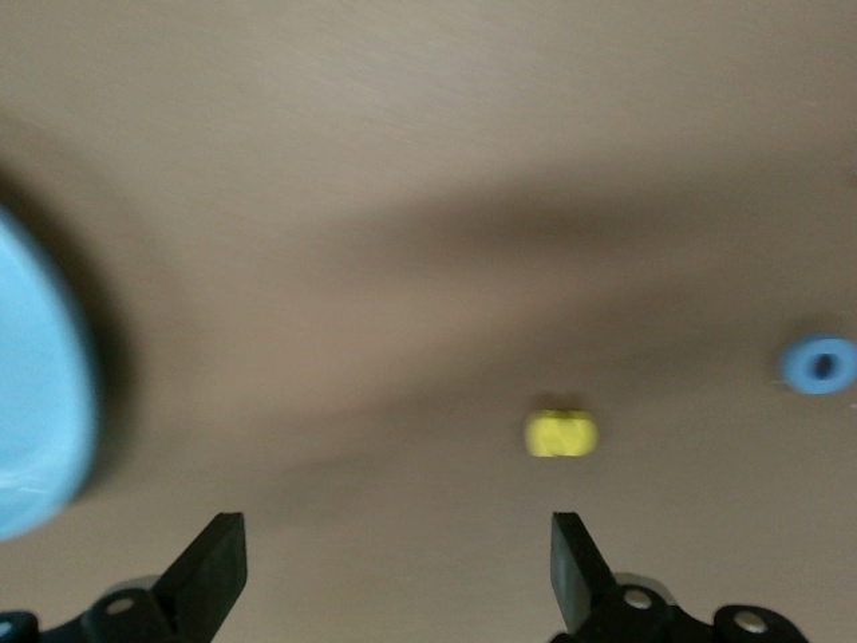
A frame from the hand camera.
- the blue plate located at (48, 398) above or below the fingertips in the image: Above.
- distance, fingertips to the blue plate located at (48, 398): 0.18 m.
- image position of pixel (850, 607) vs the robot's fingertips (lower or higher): Lower.
